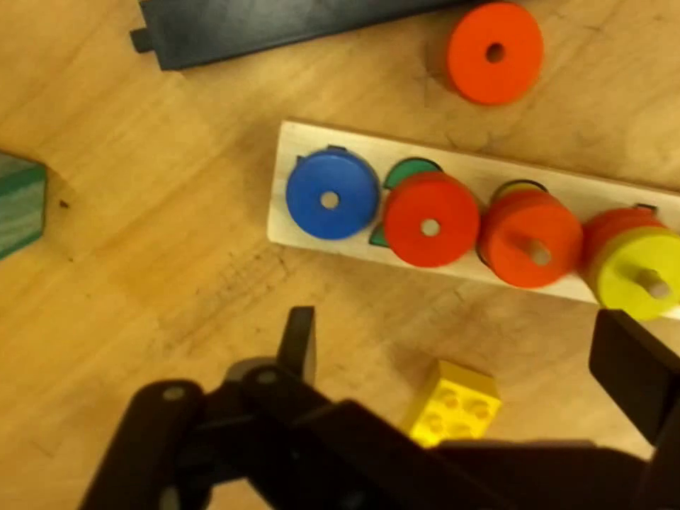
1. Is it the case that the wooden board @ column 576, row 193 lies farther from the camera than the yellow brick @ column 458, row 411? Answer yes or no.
no
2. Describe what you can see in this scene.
A wooden toy board with pegs holding coloured discs sits on a wooden surface, with a loose disc and a yellow toy brick nearby. A dark object lies along the top edge and a green block is partly visible at the left. Black gripper parts reach in from the bottom of the view.
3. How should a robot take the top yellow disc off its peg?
Grip it by its outer edge and lift it along the peg until it clears the end.
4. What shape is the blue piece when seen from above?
Round, with a central hole
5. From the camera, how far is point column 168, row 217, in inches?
approximately 9.6 in
